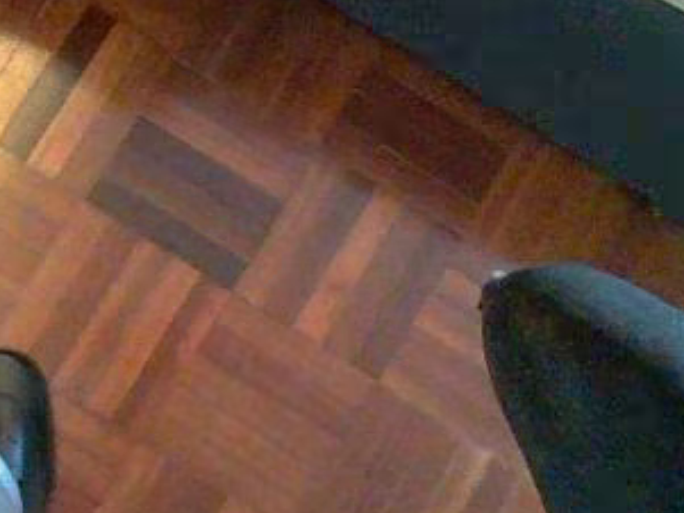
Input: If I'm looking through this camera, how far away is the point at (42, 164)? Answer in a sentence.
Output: Along the camera's viewing axis, the point at (42, 164) is 629 millimetres out.
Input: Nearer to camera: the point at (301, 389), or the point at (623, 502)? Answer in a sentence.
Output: From the camera's viewpoint, the closer of the point at (301, 389) and the point at (623, 502) is the point at (623, 502).
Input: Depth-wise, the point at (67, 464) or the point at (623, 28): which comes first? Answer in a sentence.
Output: The nearer to the camera, of the point at (67, 464) and the point at (623, 28), is the point at (623, 28).
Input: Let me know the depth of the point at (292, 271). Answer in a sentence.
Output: Seen from the camera, the point at (292, 271) lies at a depth of 669 millimetres.
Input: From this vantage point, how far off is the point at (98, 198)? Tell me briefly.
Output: The depth at the point at (98, 198) is 637 millimetres.
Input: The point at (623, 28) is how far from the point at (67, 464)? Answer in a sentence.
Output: The point at (623, 28) lies at a distance from the point at (67, 464) of about 446 millimetres.
